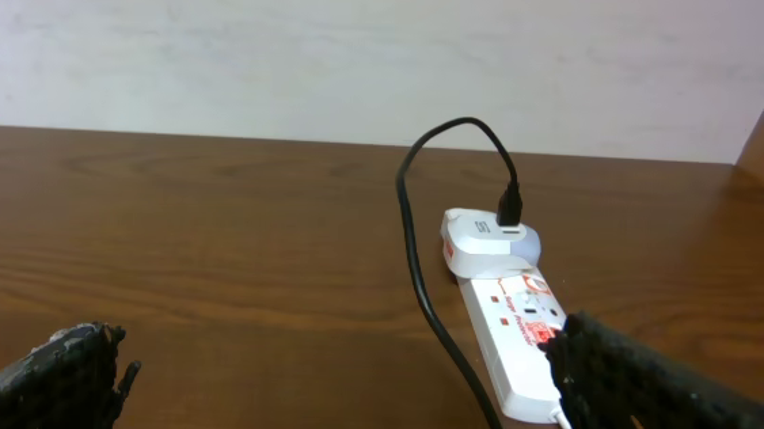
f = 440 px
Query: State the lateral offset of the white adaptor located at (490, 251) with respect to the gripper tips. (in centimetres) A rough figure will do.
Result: Maybe 12 cm to the right.
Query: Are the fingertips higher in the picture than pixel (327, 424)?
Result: Yes.
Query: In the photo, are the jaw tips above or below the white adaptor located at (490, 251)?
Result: The jaw tips appear below the white adaptor located at (490, 251) in the photo.
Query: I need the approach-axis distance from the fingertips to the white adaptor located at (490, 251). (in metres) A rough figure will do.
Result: 0.21 m forward.
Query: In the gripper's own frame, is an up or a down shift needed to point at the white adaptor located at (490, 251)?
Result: Go down.
